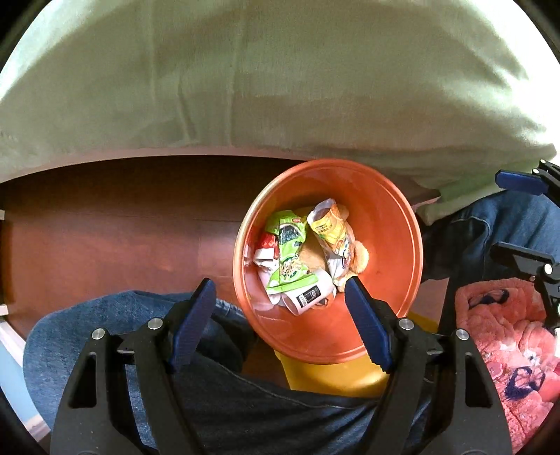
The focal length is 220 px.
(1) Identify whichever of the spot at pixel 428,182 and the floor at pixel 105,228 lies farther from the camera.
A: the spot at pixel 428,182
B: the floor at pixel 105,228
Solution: B
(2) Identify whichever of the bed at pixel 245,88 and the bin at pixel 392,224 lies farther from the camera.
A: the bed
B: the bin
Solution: B
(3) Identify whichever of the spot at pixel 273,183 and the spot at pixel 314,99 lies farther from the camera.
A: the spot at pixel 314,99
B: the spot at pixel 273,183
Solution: B
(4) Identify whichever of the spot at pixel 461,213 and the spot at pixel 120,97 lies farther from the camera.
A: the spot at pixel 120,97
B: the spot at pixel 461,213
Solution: B
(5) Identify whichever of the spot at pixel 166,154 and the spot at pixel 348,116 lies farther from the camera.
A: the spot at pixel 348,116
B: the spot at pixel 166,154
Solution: B
